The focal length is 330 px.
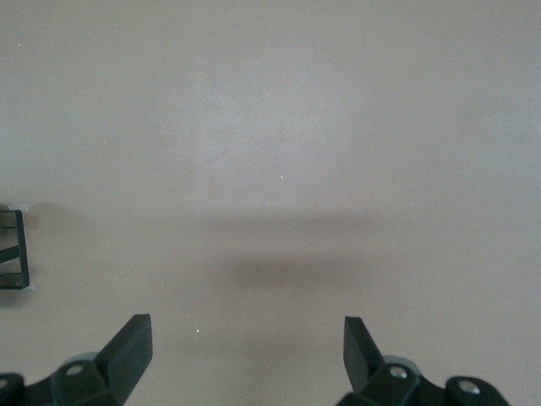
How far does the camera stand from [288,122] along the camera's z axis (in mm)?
513

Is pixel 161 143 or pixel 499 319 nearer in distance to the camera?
pixel 161 143

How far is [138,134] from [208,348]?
37.6cm

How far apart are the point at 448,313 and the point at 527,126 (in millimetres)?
329

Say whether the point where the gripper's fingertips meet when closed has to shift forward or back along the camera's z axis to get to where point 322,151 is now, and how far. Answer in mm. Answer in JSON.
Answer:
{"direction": "forward", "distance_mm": 355}

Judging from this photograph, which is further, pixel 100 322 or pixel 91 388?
pixel 100 322

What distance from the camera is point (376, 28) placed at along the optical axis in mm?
496

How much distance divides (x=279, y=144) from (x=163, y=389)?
0.470m

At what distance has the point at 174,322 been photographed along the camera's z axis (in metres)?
0.555

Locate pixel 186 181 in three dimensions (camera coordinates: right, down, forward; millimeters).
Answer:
(-138, -37, 525)

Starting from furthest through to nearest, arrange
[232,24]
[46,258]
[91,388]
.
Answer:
1. [46,258]
2. [232,24]
3. [91,388]

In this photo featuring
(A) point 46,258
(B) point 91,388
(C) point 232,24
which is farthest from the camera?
(A) point 46,258

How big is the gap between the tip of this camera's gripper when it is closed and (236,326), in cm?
42.2

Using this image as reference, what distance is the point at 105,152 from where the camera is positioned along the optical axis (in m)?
0.519

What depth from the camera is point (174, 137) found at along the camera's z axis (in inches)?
20.31

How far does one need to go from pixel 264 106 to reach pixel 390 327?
424mm

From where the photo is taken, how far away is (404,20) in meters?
0.494

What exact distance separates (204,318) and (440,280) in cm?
40.3

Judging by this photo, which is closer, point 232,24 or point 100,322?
point 232,24

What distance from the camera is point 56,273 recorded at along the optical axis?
0.544 meters

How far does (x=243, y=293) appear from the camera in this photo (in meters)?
0.548

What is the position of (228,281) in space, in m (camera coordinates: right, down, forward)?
(-0.073, 0.128, 0.546)

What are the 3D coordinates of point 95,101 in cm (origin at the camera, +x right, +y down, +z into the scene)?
(-27.7, -16.2, 50.9)

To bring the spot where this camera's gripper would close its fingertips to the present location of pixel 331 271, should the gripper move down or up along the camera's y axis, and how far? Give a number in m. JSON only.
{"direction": "down", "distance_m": 0.053}

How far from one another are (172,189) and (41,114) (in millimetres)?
235

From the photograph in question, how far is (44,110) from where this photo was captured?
511 millimetres

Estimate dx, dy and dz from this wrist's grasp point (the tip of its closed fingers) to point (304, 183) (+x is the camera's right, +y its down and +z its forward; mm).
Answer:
(62, -92, 361)
